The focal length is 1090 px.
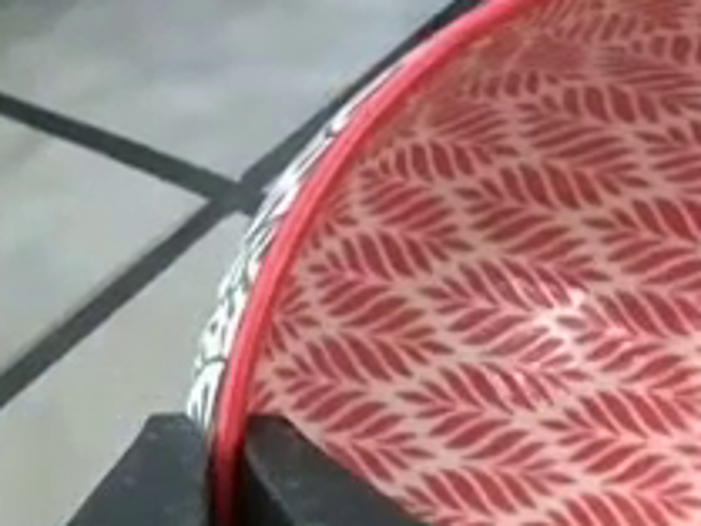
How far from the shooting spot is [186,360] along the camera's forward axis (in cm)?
175.8

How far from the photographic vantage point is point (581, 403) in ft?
0.516

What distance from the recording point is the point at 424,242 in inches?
5.76

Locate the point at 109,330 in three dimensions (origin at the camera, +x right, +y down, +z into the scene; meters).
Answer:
(-0.419, 0.116, 1.843)

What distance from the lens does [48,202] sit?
7.044 ft

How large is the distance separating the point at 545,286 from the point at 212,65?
242.2 centimetres

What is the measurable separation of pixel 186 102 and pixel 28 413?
93.7cm

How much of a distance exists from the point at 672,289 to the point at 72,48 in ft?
8.983

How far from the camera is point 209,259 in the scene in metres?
1.951

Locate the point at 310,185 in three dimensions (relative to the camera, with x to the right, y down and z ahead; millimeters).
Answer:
(-5, -8, 117)

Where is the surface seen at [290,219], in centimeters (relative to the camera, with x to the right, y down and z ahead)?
(-0.7, -0.4, 11.3)

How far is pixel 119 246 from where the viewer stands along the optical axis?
199.7 centimetres

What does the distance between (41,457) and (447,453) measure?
1592mm

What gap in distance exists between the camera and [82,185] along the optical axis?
2.170 meters

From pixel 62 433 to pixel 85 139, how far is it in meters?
0.874

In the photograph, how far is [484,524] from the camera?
0.146 metres

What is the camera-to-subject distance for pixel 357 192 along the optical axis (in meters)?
0.140

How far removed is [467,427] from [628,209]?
0.039m
